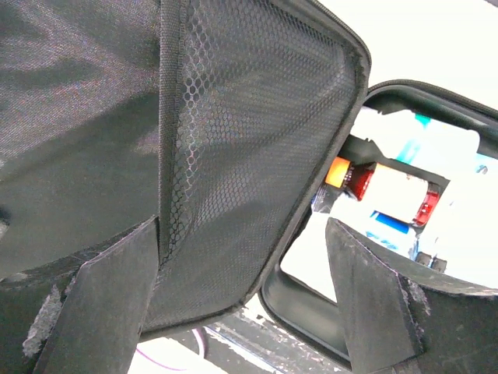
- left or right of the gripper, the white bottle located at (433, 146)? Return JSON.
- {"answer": "right"}
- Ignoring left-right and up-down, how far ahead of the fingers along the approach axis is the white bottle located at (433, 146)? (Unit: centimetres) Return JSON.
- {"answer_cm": 11}
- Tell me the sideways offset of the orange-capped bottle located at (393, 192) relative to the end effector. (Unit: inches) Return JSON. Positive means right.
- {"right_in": 5}
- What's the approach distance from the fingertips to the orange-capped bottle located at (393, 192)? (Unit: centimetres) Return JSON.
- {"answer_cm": 10}
